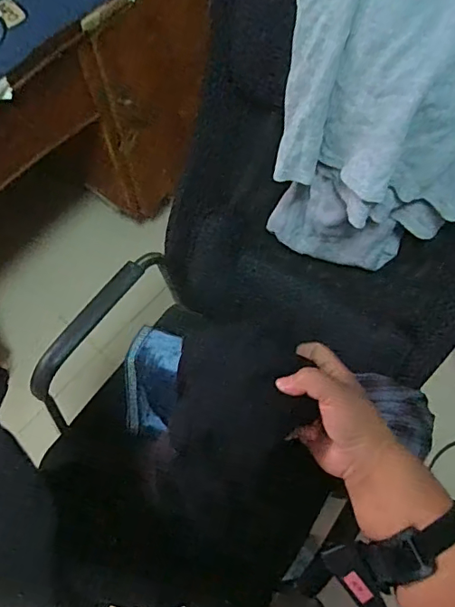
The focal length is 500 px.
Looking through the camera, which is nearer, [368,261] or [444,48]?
[444,48]

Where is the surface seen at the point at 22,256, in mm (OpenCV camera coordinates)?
(-624, -134, 1550)

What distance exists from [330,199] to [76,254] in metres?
1.116

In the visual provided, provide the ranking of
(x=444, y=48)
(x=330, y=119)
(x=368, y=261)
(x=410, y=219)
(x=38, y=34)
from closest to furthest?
(x=444, y=48) < (x=330, y=119) < (x=410, y=219) < (x=368, y=261) < (x=38, y=34)

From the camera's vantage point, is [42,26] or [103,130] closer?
[42,26]

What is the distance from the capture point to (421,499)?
1.268 feet

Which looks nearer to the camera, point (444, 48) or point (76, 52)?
point (444, 48)

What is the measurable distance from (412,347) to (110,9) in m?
0.804

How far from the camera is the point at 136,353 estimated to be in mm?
985

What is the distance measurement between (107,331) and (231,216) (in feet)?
2.626

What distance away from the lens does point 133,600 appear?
0.848 meters

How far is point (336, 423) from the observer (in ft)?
1.384

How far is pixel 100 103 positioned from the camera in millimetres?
1088

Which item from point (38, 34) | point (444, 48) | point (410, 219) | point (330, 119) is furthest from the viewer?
point (38, 34)

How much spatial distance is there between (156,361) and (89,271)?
729 mm

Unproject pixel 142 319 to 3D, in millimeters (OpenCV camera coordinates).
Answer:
(-255, 54, 1512)

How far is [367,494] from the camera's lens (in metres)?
0.410

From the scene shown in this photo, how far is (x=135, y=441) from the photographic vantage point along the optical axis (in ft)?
3.133

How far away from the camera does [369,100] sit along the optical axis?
491 mm

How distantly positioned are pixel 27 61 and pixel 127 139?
0.337m

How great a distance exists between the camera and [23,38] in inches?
35.26

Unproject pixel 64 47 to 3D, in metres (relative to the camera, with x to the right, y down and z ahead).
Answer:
(-0.291, -0.452, 0.945)

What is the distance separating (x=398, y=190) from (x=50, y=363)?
22.88 inches
